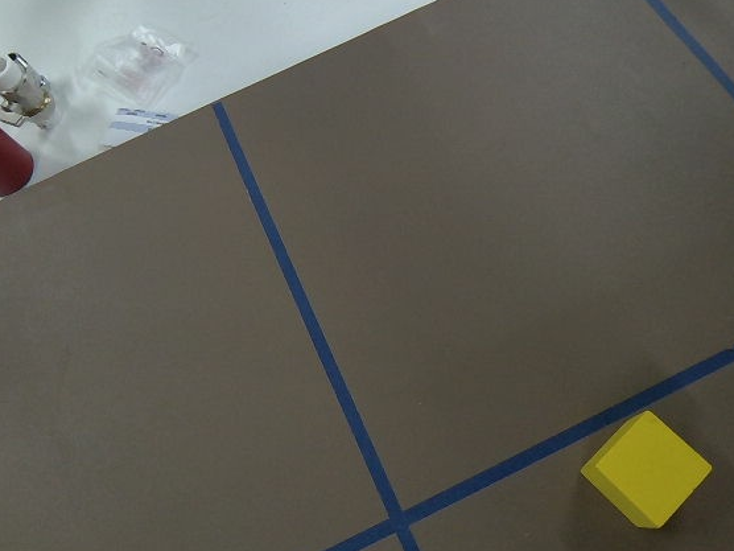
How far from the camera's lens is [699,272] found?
0.462 m

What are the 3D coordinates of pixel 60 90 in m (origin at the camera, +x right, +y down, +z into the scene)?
(-0.363, -0.219, 0.722)

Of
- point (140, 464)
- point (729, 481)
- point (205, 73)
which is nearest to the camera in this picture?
point (729, 481)

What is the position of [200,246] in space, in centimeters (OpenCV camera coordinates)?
(-14.3, -2.5, 52.4)

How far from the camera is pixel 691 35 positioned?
534 mm

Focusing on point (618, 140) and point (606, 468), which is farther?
point (618, 140)

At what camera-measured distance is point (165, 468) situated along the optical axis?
0.461 metres

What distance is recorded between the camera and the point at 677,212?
480mm

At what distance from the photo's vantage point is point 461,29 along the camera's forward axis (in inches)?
22.34

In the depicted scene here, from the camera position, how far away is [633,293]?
0.463m

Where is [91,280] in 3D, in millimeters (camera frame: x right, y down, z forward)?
(-236, 4, 525)

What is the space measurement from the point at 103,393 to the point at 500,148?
1.252 ft

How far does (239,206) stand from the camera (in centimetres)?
53.2

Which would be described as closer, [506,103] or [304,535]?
[304,535]

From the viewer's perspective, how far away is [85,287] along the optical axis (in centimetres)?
52.4

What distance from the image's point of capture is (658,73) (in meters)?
0.525

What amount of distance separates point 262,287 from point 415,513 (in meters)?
0.210

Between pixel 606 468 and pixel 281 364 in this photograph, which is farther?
pixel 281 364

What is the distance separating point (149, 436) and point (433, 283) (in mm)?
249

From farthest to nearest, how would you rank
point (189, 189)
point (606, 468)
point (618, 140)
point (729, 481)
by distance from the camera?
1. point (189, 189)
2. point (618, 140)
3. point (729, 481)
4. point (606, 468)

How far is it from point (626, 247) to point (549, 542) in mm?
225

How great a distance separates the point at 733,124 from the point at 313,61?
0.368 m

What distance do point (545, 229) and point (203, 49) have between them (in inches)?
18.34
